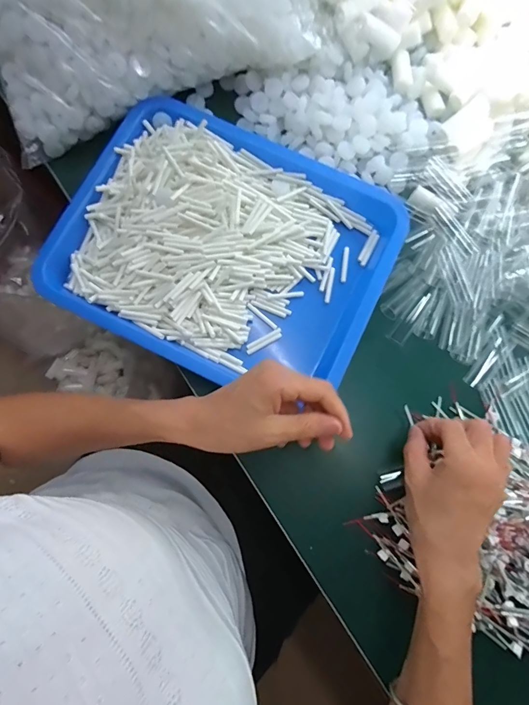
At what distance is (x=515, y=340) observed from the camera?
0.375 metres

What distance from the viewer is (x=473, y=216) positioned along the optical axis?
392 mm

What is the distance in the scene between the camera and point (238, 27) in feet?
1.268

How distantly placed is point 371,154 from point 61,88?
13.20 inches

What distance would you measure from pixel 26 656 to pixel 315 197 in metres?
0.435

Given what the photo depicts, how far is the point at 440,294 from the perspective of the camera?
401 millimetres

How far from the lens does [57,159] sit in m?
0.446

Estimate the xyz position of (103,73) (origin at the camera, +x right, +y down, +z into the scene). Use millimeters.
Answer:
(-165, -287, 392)

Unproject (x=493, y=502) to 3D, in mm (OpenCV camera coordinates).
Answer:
(182, 119, 304)

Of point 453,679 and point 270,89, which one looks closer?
point 453,679

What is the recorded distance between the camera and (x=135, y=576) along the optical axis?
0.854ft

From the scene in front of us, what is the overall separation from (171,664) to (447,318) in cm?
37.5

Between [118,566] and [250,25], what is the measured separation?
1.636 feet

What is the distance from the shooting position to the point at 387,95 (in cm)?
43.3

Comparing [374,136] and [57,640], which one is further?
[374,136]

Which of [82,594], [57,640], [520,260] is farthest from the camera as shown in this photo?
[520,260]

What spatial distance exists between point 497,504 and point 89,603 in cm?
30.3

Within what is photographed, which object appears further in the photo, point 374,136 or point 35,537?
point 374,136

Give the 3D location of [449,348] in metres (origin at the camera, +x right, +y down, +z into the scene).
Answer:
(0.192, -0.004, 0.397)

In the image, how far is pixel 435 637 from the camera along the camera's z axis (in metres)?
0.284

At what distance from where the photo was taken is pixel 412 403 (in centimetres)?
40.2

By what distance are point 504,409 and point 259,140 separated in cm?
38.6

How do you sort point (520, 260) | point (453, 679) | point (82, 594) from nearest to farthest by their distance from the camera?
point (82, 594), point (453, 679), point (520, 260)
